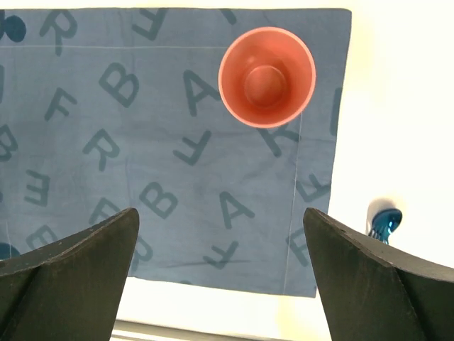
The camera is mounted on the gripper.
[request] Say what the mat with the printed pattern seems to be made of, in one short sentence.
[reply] It seems to be made of fabric.
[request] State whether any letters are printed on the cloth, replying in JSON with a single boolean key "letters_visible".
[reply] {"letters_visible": true}
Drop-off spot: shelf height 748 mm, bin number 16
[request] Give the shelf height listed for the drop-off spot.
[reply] 748 mm
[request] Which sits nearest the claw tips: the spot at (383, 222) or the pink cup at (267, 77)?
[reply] The pink cup
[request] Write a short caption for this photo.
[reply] Orange cup on a blue letter-print cloth
